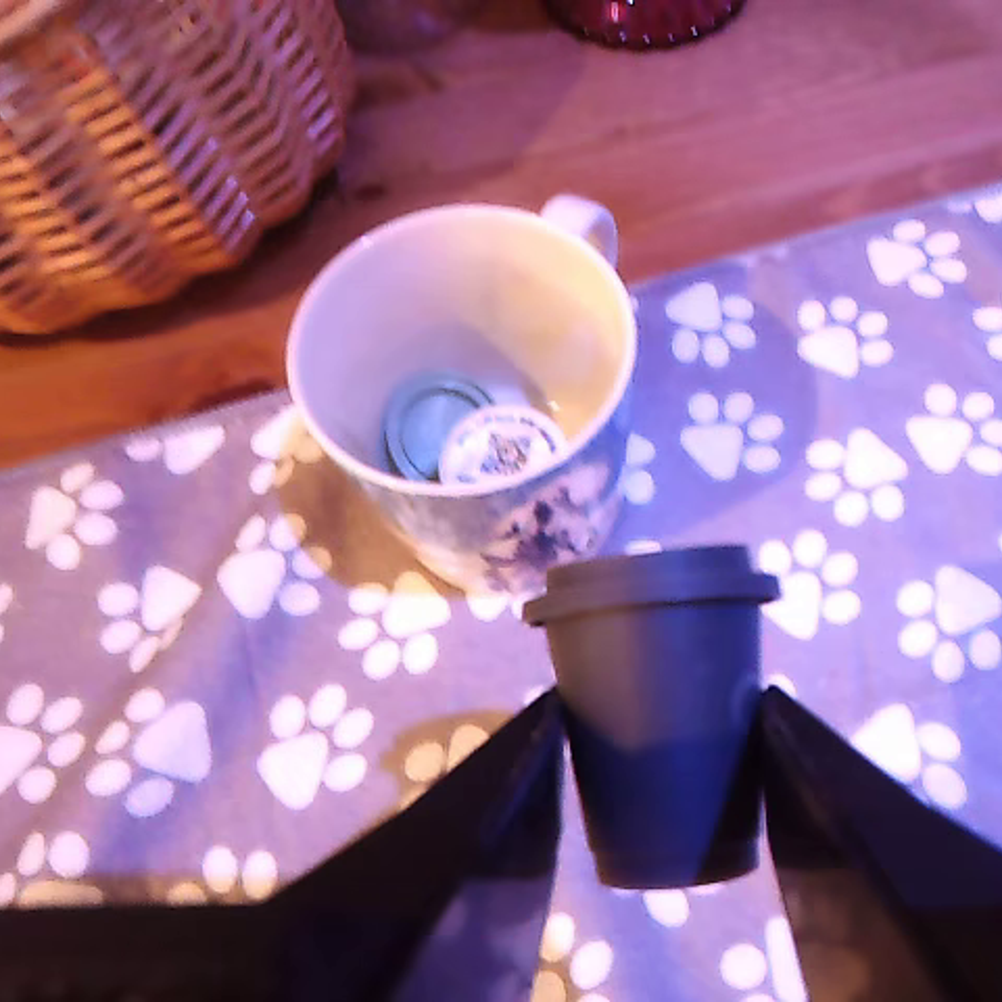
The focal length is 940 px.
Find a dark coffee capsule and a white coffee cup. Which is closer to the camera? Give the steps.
Dark coffee capsule: pixel (652, 689), depth ≈ 11.2 cm
White coffee cup: pixel (550, 291), depth ≈ 25.1 cm
Comparison: 11.2 < 25.1
Closer to the camera: dark coffee capsule
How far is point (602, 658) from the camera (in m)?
0.114
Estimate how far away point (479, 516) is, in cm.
21.9
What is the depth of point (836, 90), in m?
0.368
